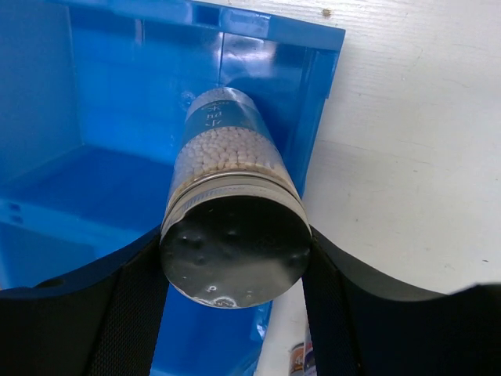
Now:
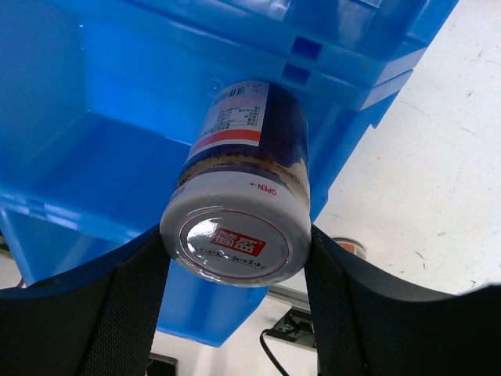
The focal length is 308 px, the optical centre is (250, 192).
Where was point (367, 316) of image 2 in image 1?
on the gripper
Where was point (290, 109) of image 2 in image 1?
moved
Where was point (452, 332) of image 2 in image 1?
on the gripper
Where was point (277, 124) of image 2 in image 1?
moved
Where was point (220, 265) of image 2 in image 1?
moved
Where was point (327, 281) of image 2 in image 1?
on the gripper
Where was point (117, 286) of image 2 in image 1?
on the gripper
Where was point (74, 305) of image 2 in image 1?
on the gripper
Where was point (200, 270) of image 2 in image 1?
moved
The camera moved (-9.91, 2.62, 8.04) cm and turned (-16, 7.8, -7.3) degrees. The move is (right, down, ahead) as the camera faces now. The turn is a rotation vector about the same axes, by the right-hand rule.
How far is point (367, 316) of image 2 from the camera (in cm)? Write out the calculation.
In image 1: it moves with the camera, so can't triangulate
Depth by eye: about 6.7 cm
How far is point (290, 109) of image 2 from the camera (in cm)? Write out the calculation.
In image 1: it moved, so can't triangulate
Depth by eye: about 15.8 cm
